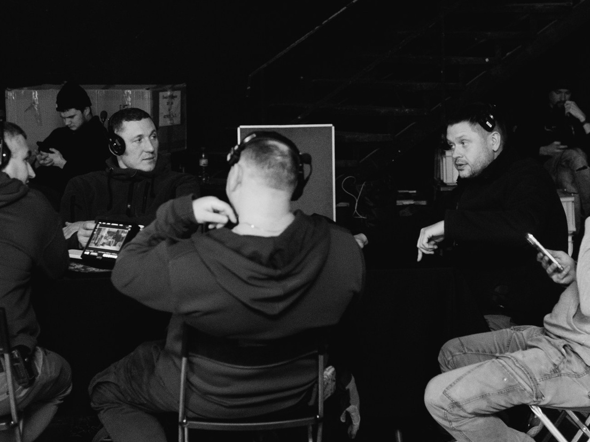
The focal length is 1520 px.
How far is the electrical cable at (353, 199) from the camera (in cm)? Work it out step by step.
Opposite edges: (353, 175), (352, 217)
Actual size ≈ 19.1 cm
Size in the image = √((353 − 352)² + (217 − 175)²) = 42 px
Depth = focal length × actual size ÷ size in the image = 1520 × 19.1 ÷ 42 = 691.2 cm
